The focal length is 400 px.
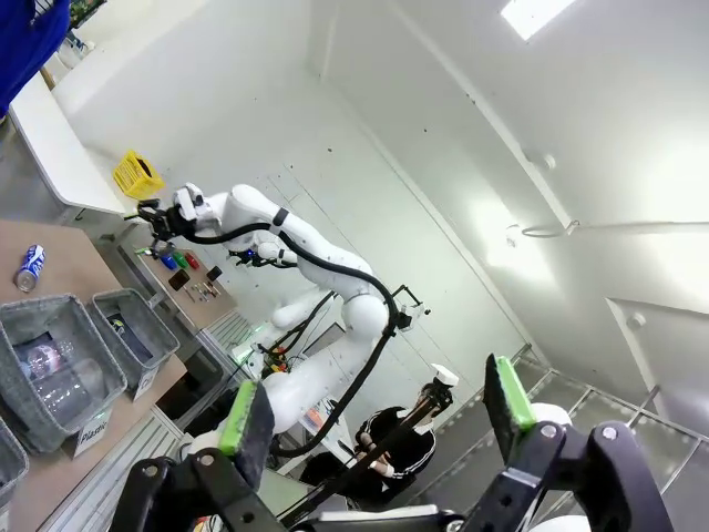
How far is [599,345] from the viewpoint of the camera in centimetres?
262.2

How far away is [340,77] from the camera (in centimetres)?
314.6

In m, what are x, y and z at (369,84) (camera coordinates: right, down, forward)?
(0.105, -1.450, 2.866)

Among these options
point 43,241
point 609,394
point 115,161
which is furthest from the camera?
point 609,394

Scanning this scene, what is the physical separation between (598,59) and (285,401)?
1.569 meters

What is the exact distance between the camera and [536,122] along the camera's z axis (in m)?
1.731

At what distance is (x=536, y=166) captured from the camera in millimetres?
1985

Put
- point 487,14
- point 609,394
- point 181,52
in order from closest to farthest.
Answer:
point 487,14, point 181,52, point 609,394

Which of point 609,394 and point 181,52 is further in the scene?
point 609,394

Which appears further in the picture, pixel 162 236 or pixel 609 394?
pixel 609 394

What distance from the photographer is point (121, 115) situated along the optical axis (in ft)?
6.694

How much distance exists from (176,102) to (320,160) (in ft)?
4.719

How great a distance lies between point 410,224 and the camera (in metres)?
3.632

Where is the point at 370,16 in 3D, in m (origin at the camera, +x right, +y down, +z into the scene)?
(0.091, -1.589, 2.132)

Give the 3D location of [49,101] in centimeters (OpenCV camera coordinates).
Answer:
(-154.6, -86.3, 145.6)

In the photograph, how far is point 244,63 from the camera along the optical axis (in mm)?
2653

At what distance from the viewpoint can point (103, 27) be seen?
80.97 inches

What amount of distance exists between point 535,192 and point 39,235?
234.1 centimetres

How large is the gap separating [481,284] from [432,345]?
752mm

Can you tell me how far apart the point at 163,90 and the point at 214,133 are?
1.180 meters

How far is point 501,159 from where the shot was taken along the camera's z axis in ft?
7.272

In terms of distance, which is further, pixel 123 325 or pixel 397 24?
pixel 397 24

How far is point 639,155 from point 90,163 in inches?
96.03
